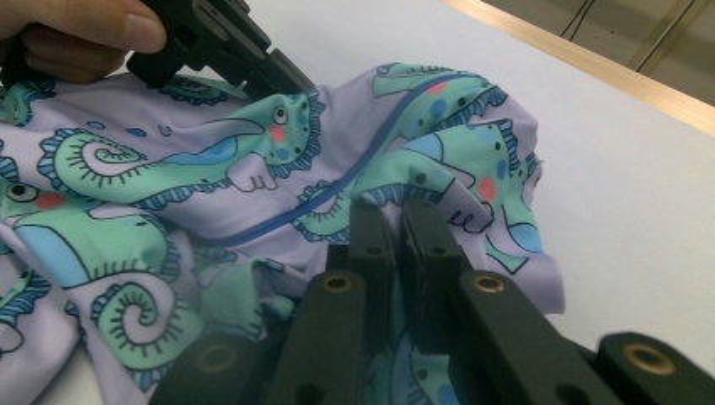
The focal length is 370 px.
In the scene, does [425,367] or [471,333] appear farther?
[425,367]

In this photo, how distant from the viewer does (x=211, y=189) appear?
0.14 meters

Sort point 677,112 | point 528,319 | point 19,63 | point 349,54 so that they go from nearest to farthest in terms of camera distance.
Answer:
point 528,319
point 19,63
point 349,54
point 677,112

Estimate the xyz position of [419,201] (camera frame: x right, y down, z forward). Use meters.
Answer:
(0.017, 0.000, 0.097)

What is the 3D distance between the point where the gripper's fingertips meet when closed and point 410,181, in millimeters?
19

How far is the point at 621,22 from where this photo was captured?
3.734 ft

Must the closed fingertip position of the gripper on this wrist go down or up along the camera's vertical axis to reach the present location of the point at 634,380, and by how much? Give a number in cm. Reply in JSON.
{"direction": "down", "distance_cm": 1.8}

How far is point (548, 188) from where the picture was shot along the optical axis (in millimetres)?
208

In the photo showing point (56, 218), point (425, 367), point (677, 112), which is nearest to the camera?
point (425, 367)

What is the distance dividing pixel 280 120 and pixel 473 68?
0.19m

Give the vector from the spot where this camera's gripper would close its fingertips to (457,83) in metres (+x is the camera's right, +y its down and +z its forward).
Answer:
(0.028, -0.049, 0.019)

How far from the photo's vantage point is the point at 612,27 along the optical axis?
1159 millimetres

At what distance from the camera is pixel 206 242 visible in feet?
0.44

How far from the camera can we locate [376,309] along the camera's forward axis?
3.04 inches

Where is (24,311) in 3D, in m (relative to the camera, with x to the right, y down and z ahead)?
(-0.091, 0.030, 0.100)

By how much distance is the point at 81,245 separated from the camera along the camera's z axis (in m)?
0.10

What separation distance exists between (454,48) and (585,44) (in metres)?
1.23

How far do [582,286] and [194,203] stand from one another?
171 millimetres

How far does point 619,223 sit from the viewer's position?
195mm

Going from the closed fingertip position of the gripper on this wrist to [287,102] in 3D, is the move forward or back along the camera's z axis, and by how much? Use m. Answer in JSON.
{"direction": "forward", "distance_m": 0.060}

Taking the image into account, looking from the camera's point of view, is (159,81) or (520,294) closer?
(520,294)

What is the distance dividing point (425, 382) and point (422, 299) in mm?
23

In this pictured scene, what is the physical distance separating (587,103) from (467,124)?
214 millimetres

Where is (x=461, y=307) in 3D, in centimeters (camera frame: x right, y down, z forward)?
(2.0, 2.0, 6.9)

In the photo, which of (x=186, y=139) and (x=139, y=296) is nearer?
(x=139, y=296)

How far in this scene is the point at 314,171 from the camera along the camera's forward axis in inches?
6.39

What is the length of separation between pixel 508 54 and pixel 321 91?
0.694 ft
